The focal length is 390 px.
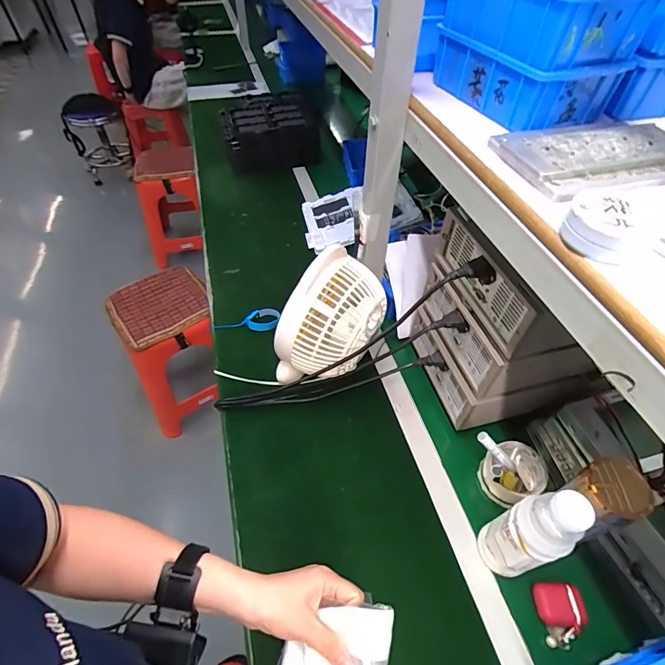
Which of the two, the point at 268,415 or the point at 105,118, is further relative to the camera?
the point at 105,118

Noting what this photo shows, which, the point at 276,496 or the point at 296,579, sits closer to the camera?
the point at 296,579

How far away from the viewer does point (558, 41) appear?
37.1 centimetres

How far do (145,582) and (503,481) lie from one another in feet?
1.493

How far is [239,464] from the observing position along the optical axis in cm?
63.5

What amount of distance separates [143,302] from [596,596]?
1.294 metres

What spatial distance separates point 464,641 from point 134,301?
3.969ft

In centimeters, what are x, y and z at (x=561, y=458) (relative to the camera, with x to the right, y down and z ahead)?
(37.0, 20.4, 63.1)

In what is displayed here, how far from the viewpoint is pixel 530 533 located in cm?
45.6

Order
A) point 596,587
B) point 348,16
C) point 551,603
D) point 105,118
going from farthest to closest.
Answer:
point 105,118
point 348,16
point 596,587
point 551,603

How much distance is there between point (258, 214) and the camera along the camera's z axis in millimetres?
1074

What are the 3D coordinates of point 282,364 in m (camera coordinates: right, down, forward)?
(-0.090, 0.058, 0.701)

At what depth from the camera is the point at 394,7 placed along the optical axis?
0.428 meters

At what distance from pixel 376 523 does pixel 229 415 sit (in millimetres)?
301

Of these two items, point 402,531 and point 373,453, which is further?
point 373,453

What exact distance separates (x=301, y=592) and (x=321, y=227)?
2.746ft

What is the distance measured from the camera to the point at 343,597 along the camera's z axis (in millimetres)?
380

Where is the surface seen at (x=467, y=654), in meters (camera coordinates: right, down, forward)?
(0.168, 0.401, 0.487)

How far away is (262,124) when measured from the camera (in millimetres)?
1167

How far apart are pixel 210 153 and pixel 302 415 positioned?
2.996 feet

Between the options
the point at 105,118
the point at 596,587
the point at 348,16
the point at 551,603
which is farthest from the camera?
the point at 105,118

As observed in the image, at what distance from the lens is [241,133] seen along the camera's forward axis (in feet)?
3.750

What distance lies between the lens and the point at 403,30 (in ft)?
1.474
